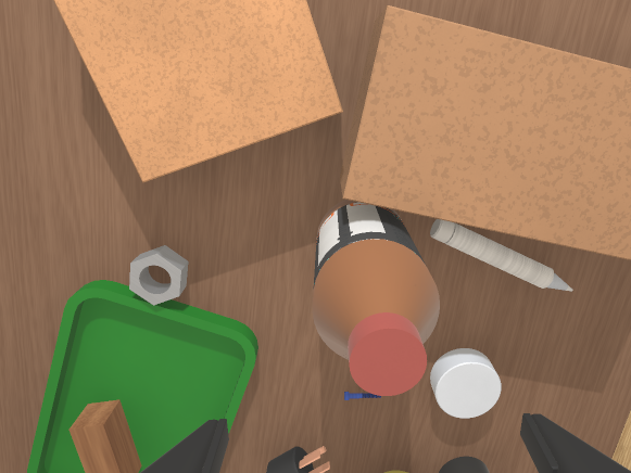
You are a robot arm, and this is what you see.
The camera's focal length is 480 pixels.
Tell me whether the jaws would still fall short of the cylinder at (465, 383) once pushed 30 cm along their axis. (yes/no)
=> No.
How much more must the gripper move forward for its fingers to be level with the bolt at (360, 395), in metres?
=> 0.174 m.
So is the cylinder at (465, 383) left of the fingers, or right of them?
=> Right.
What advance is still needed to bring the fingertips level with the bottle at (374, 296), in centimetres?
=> 5.6 cm.
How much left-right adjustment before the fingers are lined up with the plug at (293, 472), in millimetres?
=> 46 mm left.
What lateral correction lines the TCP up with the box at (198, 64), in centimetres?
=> 8.3 cm left.
